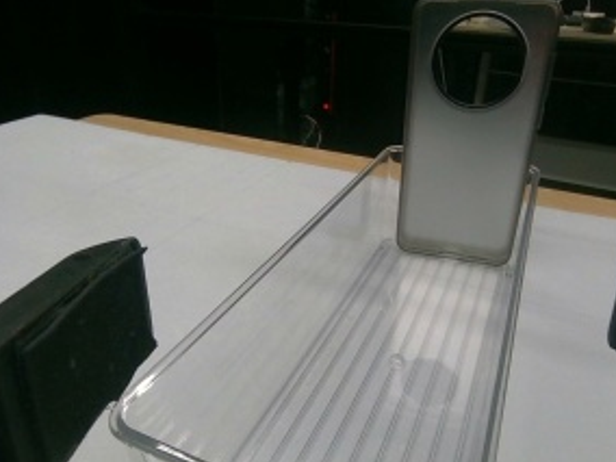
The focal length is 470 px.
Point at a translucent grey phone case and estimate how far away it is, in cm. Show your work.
Position in the image: (467, 139)
Endpoints: (408, 114), (532, 133)
Span in the image = sqrt((532 - 408)^2 + (133 - 114)^2) = 125 px
Physical span: about 7.6 cm
Distance from the camera = focal length * physical span / span in the image = 470 * 7.6 / 125 = 28.6 cm
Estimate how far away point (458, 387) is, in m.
0.23
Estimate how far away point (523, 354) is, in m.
0.26
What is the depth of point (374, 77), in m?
1.82
